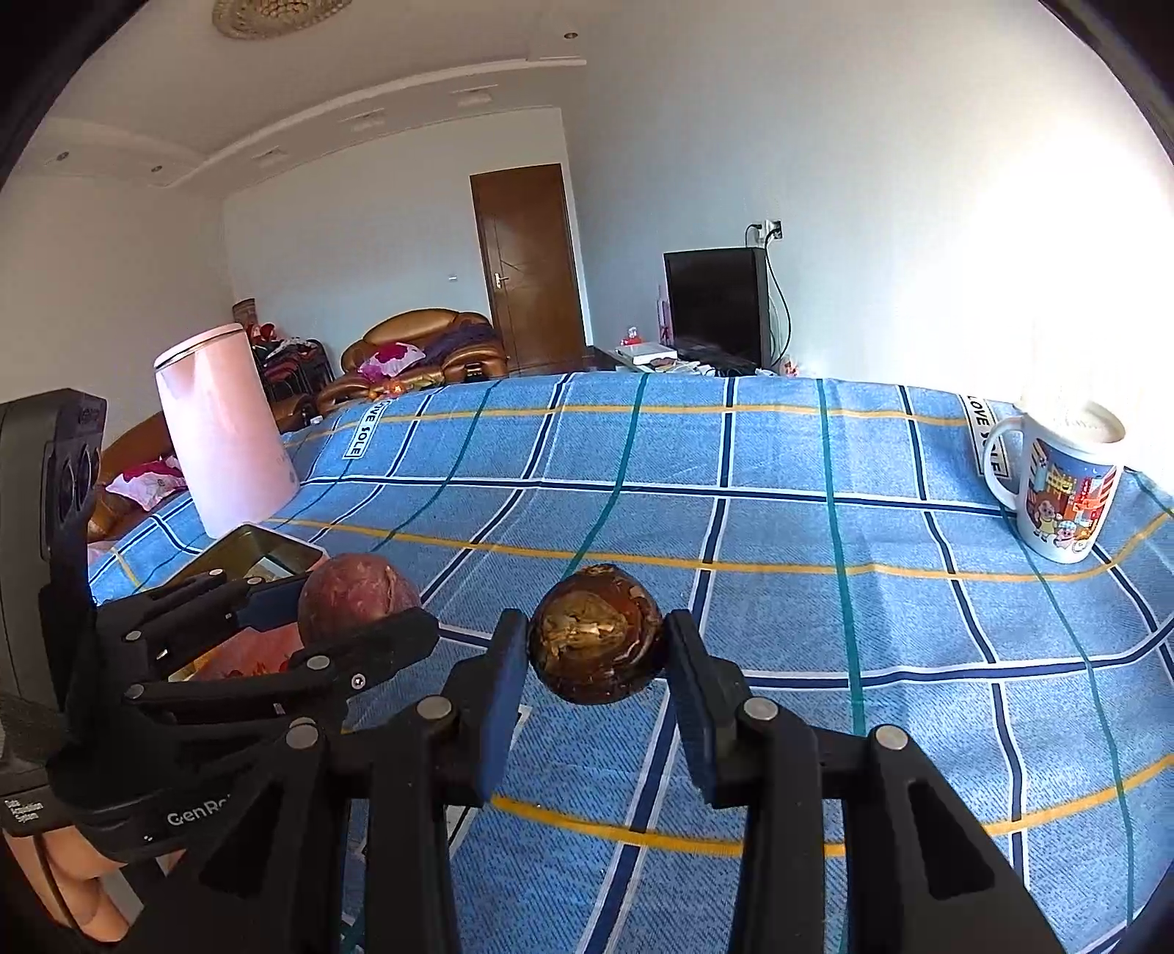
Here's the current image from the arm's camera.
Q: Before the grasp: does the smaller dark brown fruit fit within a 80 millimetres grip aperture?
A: yes
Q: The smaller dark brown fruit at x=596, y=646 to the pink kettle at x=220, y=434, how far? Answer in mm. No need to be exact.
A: approximately 462 millimetres
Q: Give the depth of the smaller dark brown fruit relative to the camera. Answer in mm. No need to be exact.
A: approximately 105 millimetres
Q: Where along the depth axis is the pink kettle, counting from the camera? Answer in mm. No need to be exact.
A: approximately 341 millimetres
